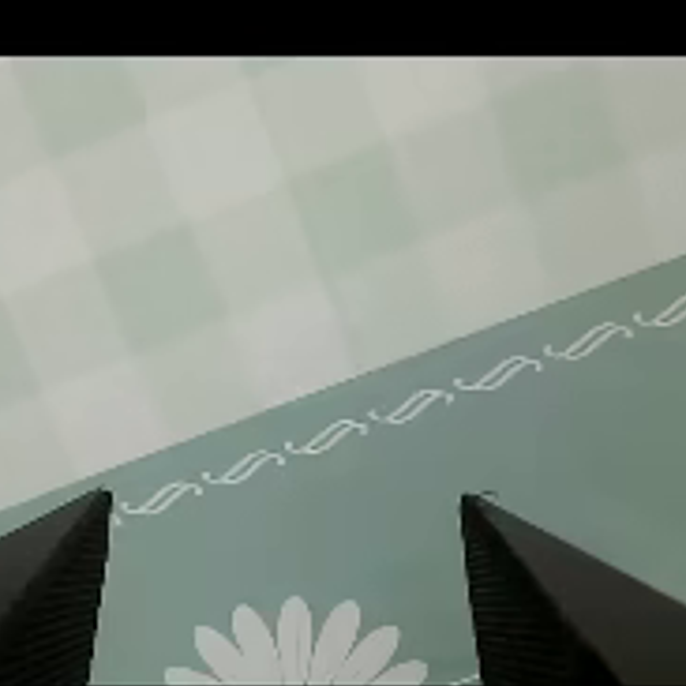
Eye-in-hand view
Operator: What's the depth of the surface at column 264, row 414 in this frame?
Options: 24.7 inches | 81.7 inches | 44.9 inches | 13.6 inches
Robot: 13.6 inches
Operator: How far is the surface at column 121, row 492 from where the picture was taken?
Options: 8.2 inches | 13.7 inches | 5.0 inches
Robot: 13.7 inches
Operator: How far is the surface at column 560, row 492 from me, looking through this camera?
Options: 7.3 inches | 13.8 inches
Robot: 13.8 inches
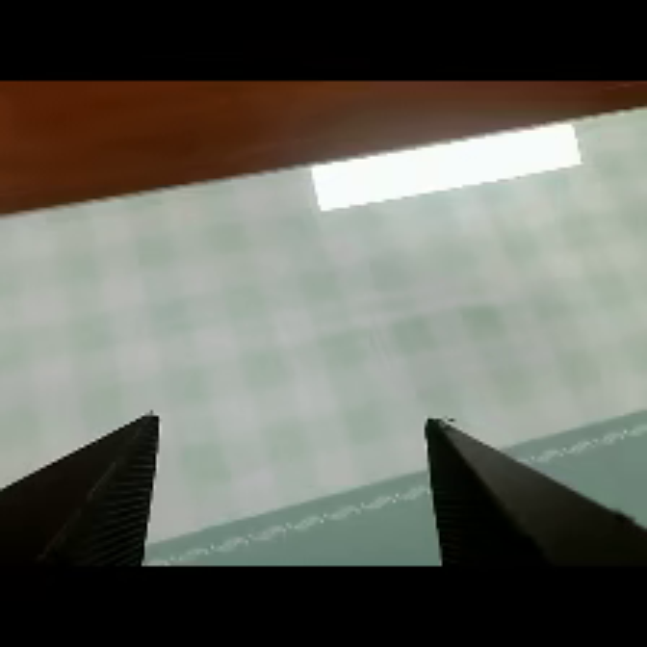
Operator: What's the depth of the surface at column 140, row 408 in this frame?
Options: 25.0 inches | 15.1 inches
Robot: 25.0 inches
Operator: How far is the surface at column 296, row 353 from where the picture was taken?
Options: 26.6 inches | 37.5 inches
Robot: 26.6 inches
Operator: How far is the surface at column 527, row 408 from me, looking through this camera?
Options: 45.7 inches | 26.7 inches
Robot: 26.7 inches
